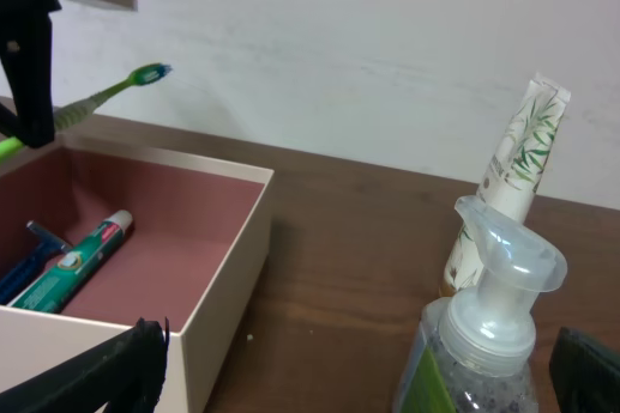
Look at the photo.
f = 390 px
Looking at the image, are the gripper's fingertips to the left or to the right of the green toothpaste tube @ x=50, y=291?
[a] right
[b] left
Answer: [a]
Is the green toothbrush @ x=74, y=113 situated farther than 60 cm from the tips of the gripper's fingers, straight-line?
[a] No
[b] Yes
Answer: [a]
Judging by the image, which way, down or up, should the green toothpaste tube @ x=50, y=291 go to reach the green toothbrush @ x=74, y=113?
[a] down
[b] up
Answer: [b]
